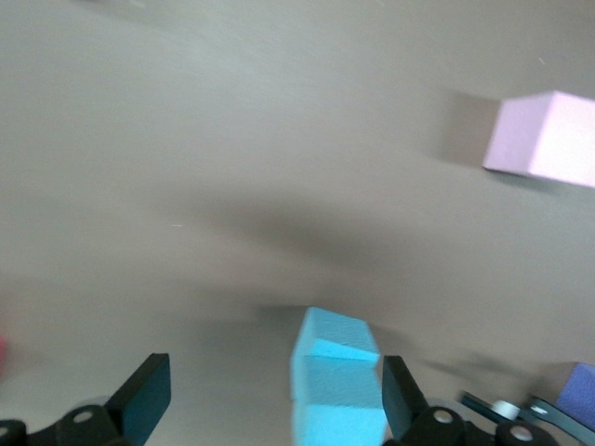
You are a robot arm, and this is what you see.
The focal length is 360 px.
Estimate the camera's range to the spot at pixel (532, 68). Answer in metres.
Close to 0.310 metres.

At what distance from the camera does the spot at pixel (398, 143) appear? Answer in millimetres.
Roughly 320 millimetres from the viewpoint.

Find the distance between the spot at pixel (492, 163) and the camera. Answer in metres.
Approximately 0.319 metres.

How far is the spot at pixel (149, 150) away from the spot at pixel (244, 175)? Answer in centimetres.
Around 8.4 centimetres, point to point.

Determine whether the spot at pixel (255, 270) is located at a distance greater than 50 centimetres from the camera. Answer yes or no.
No

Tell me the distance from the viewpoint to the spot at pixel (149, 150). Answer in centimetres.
30.9 centimetres or so.

